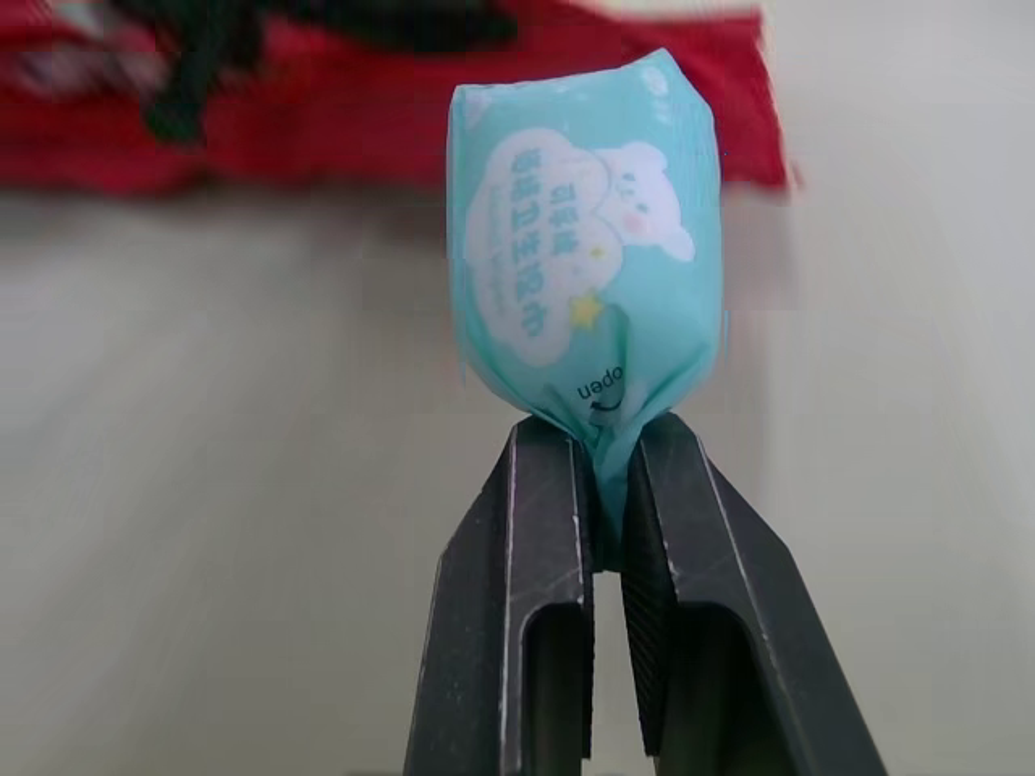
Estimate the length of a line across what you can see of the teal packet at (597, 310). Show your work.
True span ≈ 3.6 cm
Edge pixels: (455, 315), (720, 307)
Span in pixels = √((720 - 455)² + (315 - 307)²) = 265 px
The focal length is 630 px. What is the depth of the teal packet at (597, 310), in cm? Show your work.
Distance = focal length × true span / span in pixels = 630 × 3.6 / 265 = 8.6 cm
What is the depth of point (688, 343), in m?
0.078
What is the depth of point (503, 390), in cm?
8.3
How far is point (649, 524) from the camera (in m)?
0.067
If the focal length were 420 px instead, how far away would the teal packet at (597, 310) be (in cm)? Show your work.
Distance = focal length × true span / span in pixels = 420 × 3.6 / 265 = 5.7 cm
